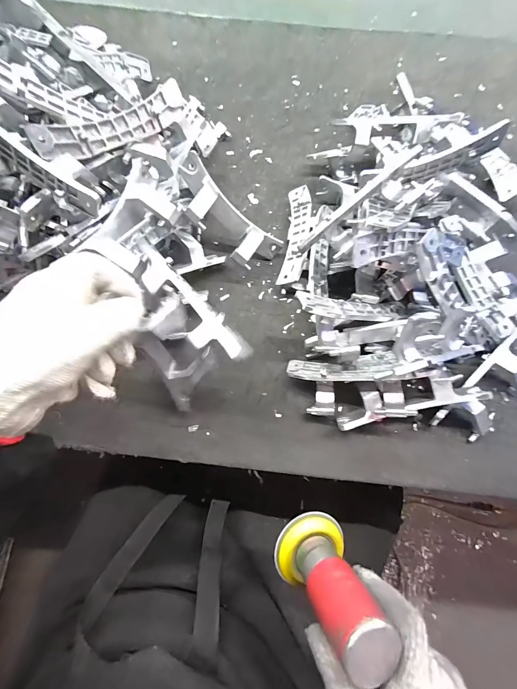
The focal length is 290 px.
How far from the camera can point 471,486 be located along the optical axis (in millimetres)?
311

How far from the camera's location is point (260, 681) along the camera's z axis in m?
0.30

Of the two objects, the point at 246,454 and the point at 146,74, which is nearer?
the point at 246,454

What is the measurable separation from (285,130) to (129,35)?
14.45 inches

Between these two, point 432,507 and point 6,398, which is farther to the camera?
point 432,507

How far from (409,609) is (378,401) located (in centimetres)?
16.5

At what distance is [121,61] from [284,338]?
526 mm

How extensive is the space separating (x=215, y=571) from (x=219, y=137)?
603 millimetres

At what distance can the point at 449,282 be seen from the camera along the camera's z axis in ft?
1.00

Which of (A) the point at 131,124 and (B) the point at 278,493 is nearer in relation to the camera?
(A) the point at 131,124

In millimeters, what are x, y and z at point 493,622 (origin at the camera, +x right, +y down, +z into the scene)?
(955, 1129, 1170)

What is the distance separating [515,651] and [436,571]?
61.1cm

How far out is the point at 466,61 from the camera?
0.53 meters

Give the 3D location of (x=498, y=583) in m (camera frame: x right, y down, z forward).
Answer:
(0.966, 0.962, 1.159)

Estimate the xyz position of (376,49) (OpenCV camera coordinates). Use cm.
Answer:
(22.1, -55.2, 53.9)

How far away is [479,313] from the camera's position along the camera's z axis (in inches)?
13.03

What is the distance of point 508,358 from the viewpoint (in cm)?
32.9

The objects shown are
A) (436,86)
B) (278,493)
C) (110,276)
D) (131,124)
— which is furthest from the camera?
(436,86)

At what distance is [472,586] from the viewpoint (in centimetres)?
121.5

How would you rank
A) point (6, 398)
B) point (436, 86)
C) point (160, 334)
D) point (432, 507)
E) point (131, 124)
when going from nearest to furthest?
point (6, 398) < point (160, 334) < point (131, 124) < point (436, 86) < point (432, 507)

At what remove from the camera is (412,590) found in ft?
3.00

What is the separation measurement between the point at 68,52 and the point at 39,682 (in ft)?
2.19

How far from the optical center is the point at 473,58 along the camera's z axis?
534mm
